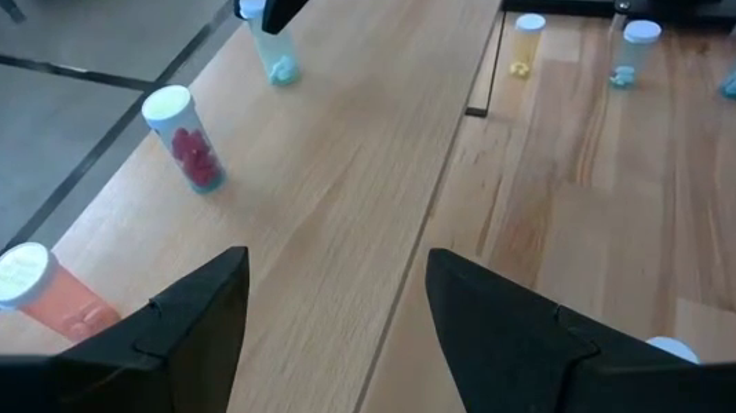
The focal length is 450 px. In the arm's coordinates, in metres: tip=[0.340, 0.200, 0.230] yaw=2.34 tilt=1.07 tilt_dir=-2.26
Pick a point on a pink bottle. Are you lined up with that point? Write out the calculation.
Pink bottle: pixel (32, 285)
Going straight down, the gripper lands at: (380, 390)
Gap right in the picture ~ -0.126 m
Gap up in the picture ~ 0.027 m
Picture right, in the arm's axes = (cos(yaw), sin(yaw)) = (cos(2.34), sin(2.34)) = (-0.696, 0.718)
Picture up, in the arm's axes = (-sin(yaw), cos(yaw)) = (-0.718, -0.696)
Move = gap right * picture right + gap up * picture up = -0.126 * (-0.696, 0.718) + 0.027 * (-0.718, -0.696) = (0.068, -0.109) m
New position = tip + move = (0.340, 0.200) + (0.068, -0.109) = (0.408, 0.091) m
Length of the move = sqrt(0.068**2 + (-0.109)**2) = 0.128 m
Lined up (within 0.02 m)? 0.128 >= 0.02, so no
